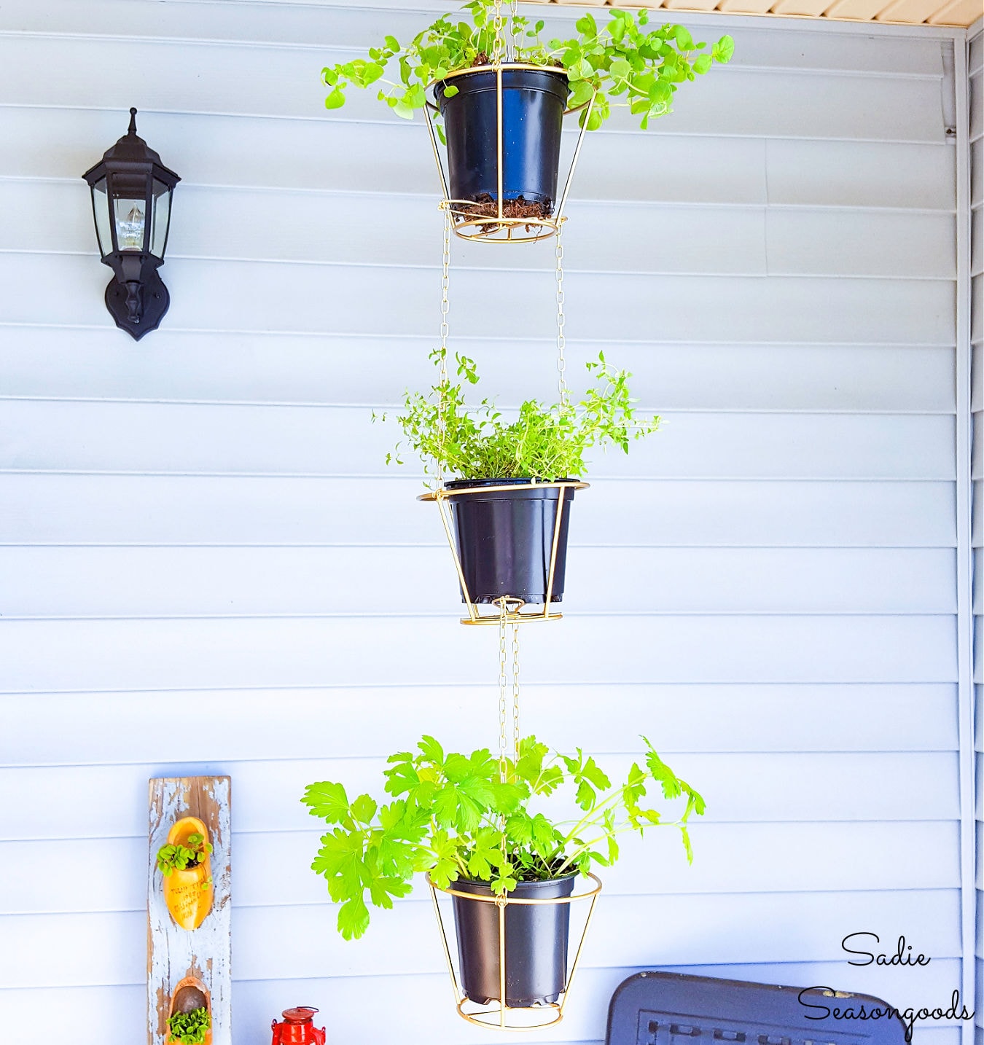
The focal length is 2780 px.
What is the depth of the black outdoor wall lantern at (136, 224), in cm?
378.8
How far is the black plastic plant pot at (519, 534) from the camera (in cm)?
345.4
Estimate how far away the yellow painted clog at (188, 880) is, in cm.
375.7
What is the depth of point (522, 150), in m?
3.44
